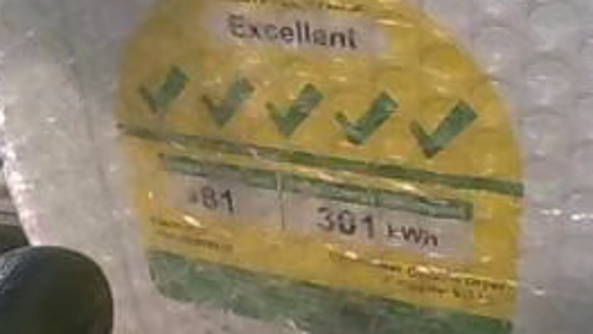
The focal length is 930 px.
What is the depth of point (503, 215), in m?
0.164
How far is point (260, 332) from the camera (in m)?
0.210
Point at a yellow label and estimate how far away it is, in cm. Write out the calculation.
Location: (323, 150)
Edges: (115, 99), (522, 192)
Size in pixels = √((522 − 115)² + (192 − 99)²) = 417 px
Real size ≈ 8.1 cm
Distance from the camera = focal length × real size ÷ size in pixels = 930 × 8.1 ÷ 417 = 18.1 cm
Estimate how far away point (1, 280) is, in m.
0.086
